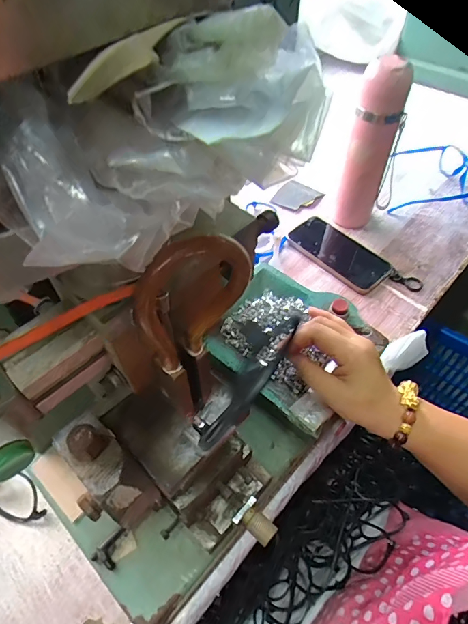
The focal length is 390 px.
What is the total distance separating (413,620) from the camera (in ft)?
0.786

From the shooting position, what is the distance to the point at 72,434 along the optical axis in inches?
9.31

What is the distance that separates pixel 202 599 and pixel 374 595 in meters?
0.166

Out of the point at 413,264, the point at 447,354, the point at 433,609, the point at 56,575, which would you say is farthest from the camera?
the point at 447,354

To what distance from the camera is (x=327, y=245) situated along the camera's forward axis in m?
0.624

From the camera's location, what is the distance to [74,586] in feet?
1.192

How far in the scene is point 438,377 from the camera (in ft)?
3.496

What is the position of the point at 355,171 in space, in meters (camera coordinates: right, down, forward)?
(0.184, -0.213, 0.587)

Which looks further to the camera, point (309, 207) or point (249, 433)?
point (309, 207)

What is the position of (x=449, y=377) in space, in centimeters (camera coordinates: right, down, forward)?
(57.3, 17.3, 103.0)

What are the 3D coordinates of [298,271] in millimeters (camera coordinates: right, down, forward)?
(100, -63, 604)

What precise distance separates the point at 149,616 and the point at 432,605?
0.217 metres

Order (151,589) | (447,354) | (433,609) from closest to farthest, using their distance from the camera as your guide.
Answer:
1. (433,609)
2. (151,589)
3. (447,354)

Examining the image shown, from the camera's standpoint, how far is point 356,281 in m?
0.588

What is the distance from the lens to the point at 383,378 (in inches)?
14.55

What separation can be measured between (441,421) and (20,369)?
1.182ft

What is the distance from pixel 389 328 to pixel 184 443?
371 millimetres

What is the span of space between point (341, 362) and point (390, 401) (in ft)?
0.196

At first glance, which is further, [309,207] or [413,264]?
[309,207]

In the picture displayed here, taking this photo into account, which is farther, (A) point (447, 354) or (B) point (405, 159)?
(A) point (447, 354)

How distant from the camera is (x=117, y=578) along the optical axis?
0.331 m

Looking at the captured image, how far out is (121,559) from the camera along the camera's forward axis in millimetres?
339

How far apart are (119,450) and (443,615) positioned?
21.5 cm
